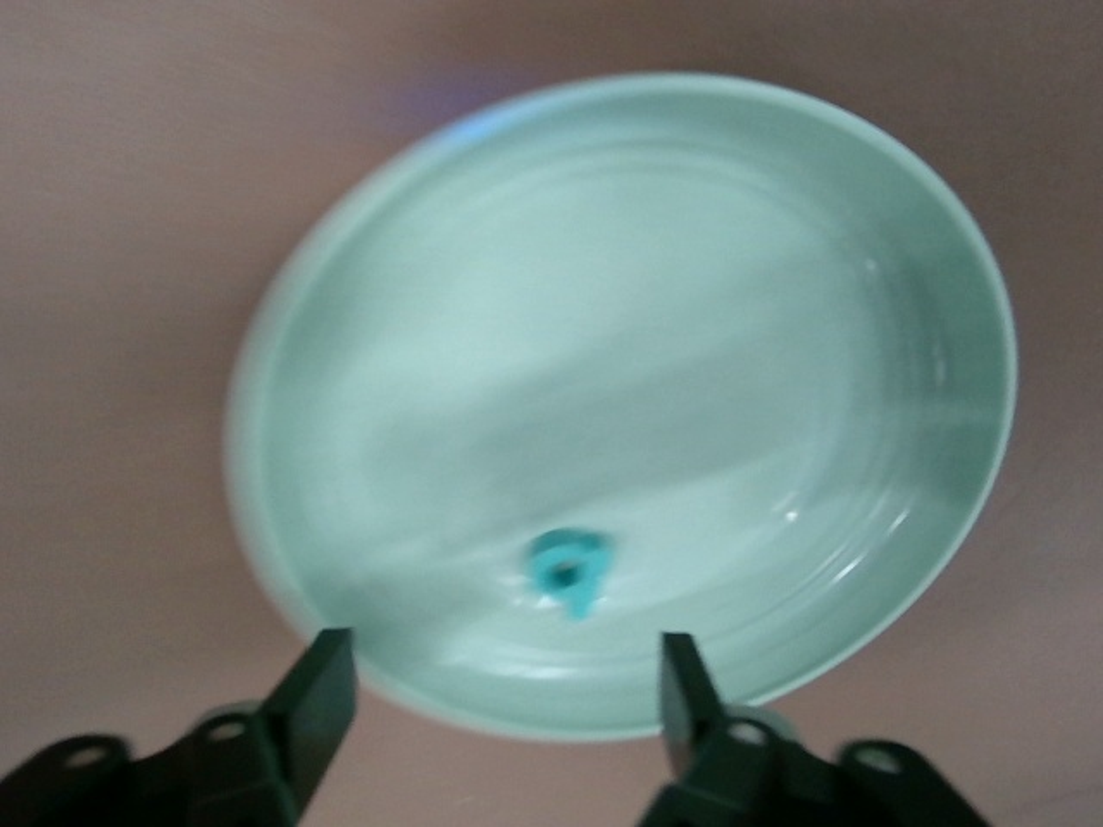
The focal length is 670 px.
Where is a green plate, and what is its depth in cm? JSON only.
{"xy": [667, 326], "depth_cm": 17.4}
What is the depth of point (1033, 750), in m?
0.297
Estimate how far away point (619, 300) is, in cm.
16.9
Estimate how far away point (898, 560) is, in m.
0.204
